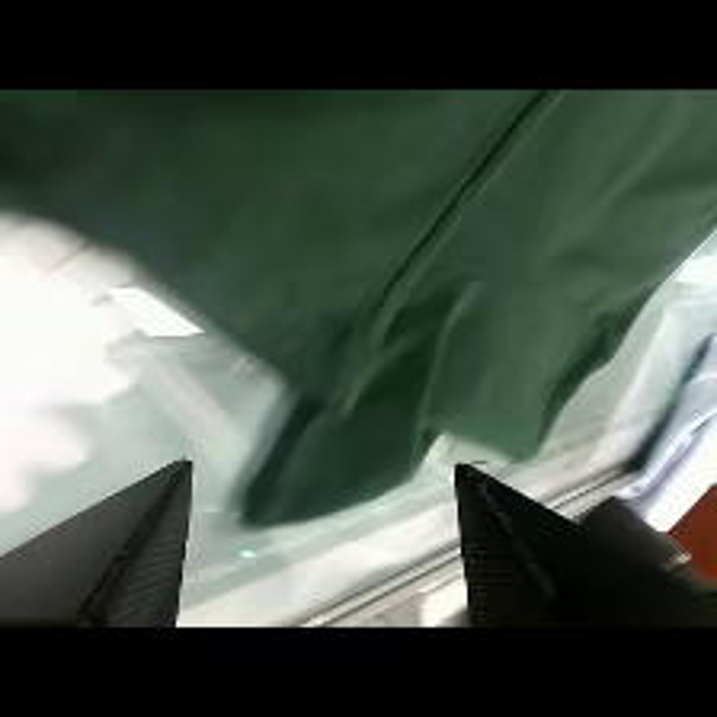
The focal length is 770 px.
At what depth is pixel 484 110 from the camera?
0.249 metres

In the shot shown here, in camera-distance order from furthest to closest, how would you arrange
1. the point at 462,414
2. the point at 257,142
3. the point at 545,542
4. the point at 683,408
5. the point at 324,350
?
the point at 683,408, the point at 462,414, the point at 324,350, the point at 257,142, the point at 545,542

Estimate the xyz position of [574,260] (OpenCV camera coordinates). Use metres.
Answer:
(0.112, -0.051, 0.357)

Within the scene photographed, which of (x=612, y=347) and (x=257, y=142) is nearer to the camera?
(x=257, y=142)

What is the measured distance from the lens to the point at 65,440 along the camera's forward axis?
8.32 inches

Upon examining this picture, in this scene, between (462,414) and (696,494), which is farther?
(696,494)

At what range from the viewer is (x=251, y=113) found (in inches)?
7.40

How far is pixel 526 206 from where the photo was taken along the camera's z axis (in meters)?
0.300

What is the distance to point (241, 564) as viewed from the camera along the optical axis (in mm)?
322

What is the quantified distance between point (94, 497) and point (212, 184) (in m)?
0.104

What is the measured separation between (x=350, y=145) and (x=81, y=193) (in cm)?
8.0

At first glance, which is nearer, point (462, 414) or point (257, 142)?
point (257, 142)

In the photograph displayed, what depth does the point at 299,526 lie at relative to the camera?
33.6 centimetres

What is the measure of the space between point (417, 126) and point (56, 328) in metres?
0.120

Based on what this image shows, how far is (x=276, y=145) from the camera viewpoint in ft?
0.654

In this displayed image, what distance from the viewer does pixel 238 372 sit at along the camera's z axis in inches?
9.62

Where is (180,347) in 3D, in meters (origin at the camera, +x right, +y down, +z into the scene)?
(-0.044, -0.007, 0.221)

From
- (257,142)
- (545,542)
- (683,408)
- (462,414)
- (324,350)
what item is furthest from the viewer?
(683,408)

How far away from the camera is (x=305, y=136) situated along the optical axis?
20.4 centimetres

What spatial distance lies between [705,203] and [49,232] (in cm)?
37.4

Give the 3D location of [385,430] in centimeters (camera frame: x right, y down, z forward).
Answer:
(2.2, 2.5, 33.0)

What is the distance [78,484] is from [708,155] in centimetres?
34.1

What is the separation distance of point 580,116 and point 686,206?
0.507ft
